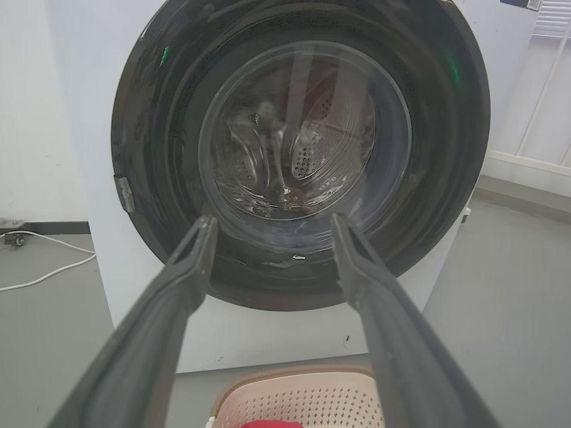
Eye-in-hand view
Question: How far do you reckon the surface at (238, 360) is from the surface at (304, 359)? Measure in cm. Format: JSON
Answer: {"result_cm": 14.5}

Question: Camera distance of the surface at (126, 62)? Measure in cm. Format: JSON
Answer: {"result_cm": 30.1}

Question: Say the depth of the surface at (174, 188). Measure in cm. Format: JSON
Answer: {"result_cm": 38.7}

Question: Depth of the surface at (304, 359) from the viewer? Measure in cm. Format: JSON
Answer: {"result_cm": 64.7}

